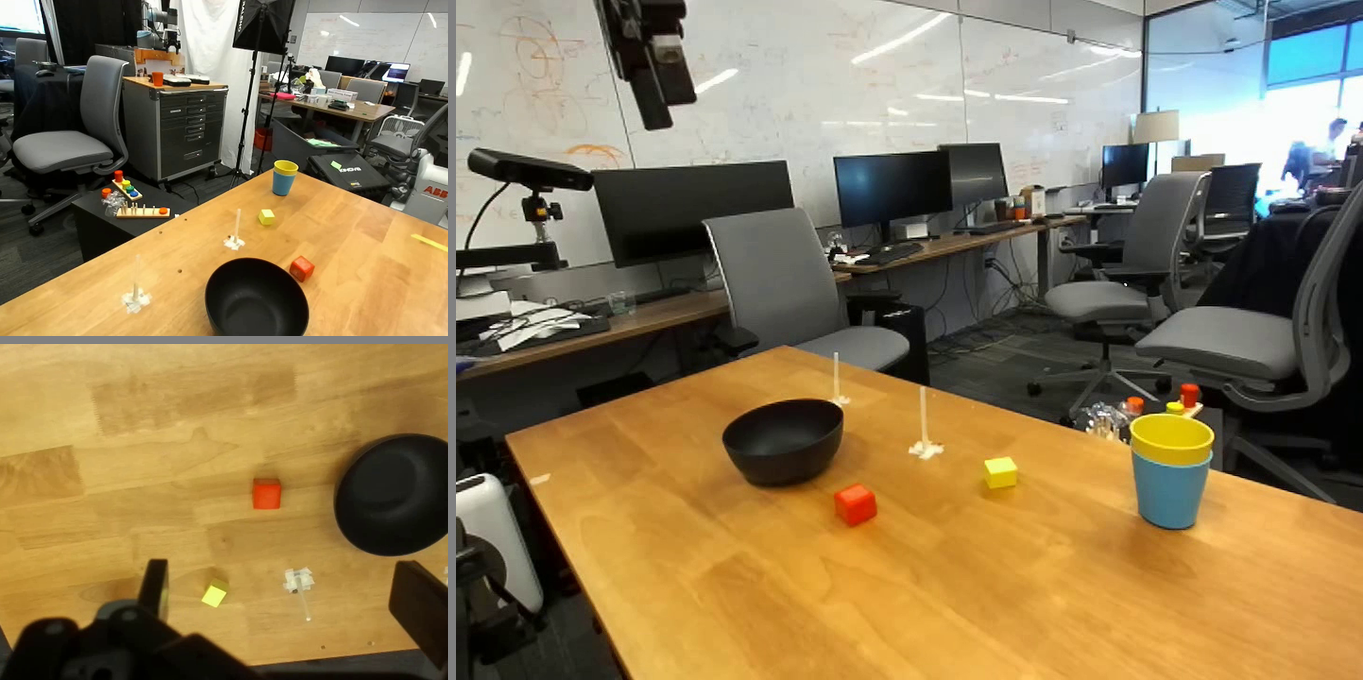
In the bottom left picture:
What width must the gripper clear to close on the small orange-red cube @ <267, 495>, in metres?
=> About 0.040 metres
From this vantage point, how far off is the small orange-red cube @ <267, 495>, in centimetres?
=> About 58.3 centimetres
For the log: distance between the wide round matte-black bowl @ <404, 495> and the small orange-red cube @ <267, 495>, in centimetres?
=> About 20.2 centimetres
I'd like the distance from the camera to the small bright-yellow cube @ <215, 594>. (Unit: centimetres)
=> About 66.7 centimetres
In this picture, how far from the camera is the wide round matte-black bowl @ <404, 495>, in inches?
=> About 23.8 inches
